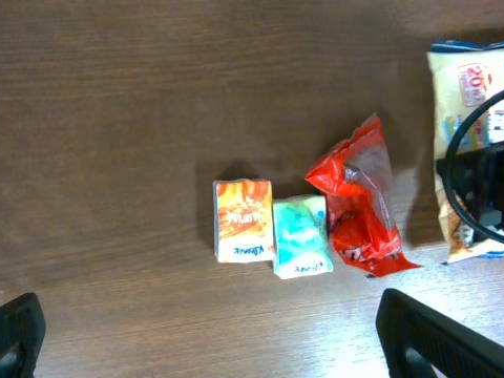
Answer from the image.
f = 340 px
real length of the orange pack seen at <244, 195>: 7.5 cm.
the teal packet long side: 7.5 cm.
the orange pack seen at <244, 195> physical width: 5.2 cm.
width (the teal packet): 4.9 cm.
